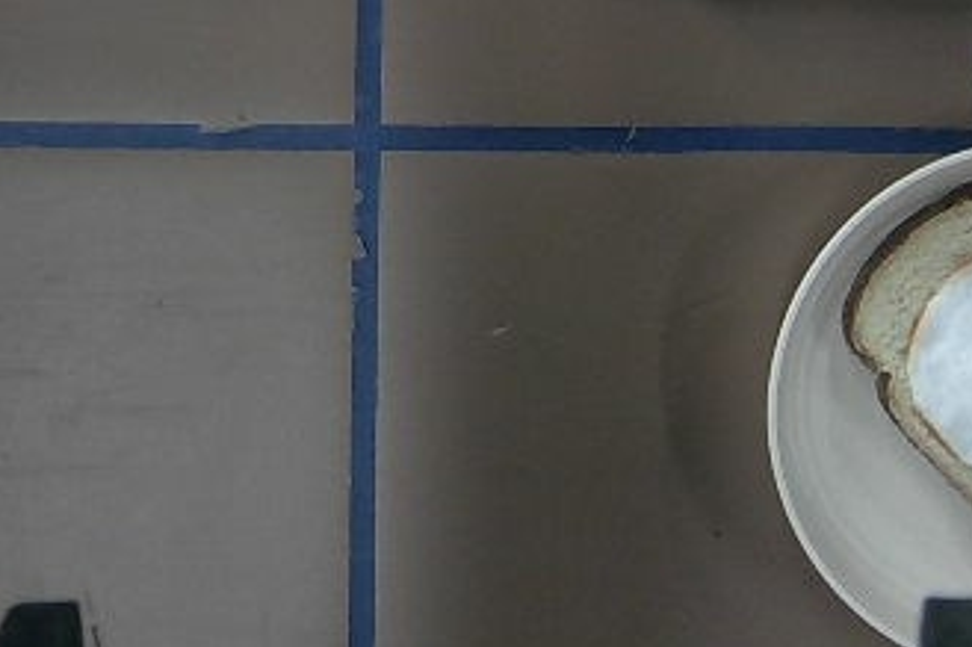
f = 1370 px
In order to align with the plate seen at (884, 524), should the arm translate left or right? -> With respect to the fingers, the plate seen at (884, 524) is located on the right.
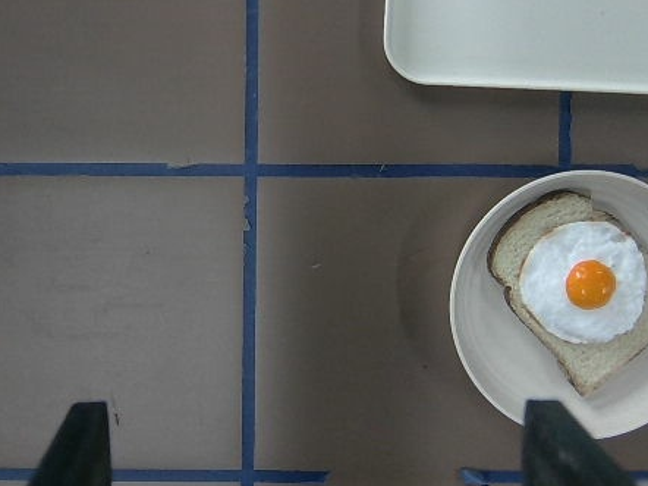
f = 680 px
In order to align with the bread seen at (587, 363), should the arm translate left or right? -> With respect to the fingers, the bread seen at (587, 363) is located on the right.
